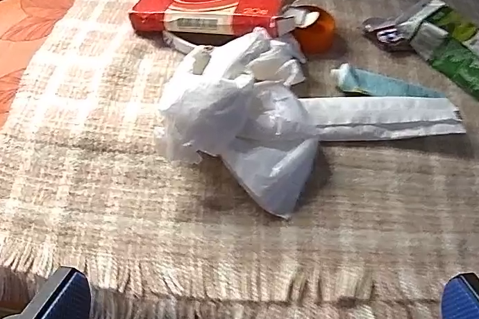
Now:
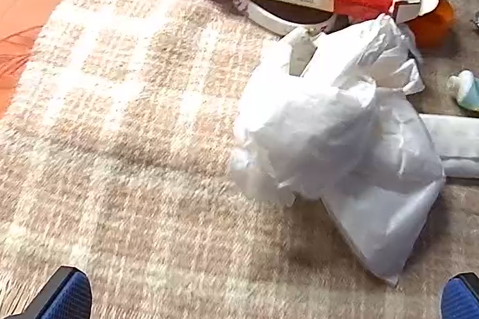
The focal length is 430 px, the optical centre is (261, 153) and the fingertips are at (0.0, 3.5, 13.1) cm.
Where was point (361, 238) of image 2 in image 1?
[251, 181]
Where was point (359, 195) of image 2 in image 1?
[247, 151]
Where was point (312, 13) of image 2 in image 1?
[218, 37]
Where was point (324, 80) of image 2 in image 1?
[215, 75]
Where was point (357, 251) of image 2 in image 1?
[251, 193]
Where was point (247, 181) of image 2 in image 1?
[166, 148]
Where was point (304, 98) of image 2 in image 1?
[197, 86]
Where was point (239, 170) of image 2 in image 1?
[159, 140]
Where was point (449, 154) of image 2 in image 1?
[326, 123]
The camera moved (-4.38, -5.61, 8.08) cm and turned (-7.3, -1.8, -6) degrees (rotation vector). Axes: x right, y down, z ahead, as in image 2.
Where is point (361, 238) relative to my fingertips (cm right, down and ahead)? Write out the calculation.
Match in image 1: (251, 181)
Lens distortion: small
Corrected for the turn = (251, 181) rotated by (7.3, 1.8, 6) degrees = (265, 126)
Parallax in y = 126 - 238 = -112 px
Pixels from centre = 126 - 153 = -27 px
Depth = (focal length * move down - pixels from centre * move ahead) / parallax = (430 * (-5.61) - (-27) * 8.08) / (-112) = (-2412.3 - (-218.16)) / (-112) = -2194.14 / (-112) = 19.6 cm
Right of the camera ~ 4.7 cm
Down from the camera ~ 4.0 cm
Offset = (right, down, depth) - fingertips = (4.7, 4.0, 19.6) - (0.0, 3.5, 13.1) = (4.7, 0.5, 6.5) cm
Between the fingers? no
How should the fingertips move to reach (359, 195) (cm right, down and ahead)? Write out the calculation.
Match in image 1: (247, 151)
Lens distortion: small
Corrected for the turn = (247, 151) rotated by (7.3, 1.8, 6) degrees = (264, 95)
Parallax in y = 95 - 195 = -100 px
Pixels from centre = 95 - 153 = -58 px
Depth = (focal length * move down - pixels from centre * move ahead) / parallax = (430 * (-5.61) - (-58) * 8.08) / (-100) = (-2412.3 - (-468.64)) / (-100) = -1943.66 / (-100) = 19.4 cm
Right of the camera = (x - centre x) * depth / focal length = (359 - 261) * 19.4 / 430 = 4.4 cm
Down from the camera = (y - centre y) * depth / focal length = (195 - 153) * 19.4 / 430 = 1.9 cm
Offset = (right, down, depth) - fingertips = (4.4, 1.9, 19.4) - (0.0, 3.5, 13.1) = (4.4, -1.6, 6.3) cm
Between the fingers? no
